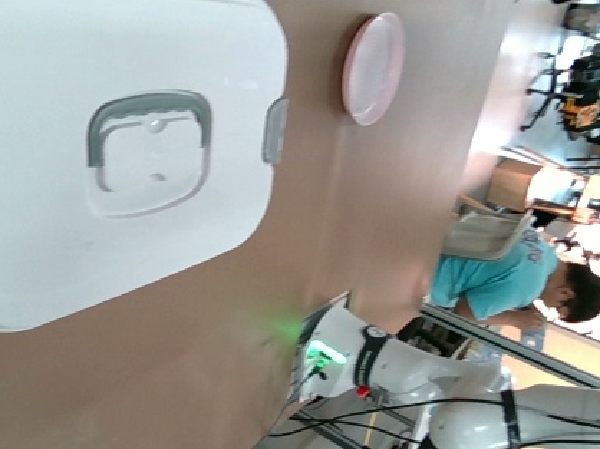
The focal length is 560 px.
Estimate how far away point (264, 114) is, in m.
0.514
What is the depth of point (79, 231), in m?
0.398
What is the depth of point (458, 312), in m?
2.173
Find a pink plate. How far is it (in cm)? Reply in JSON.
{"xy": [373, 63], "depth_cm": 91.6}
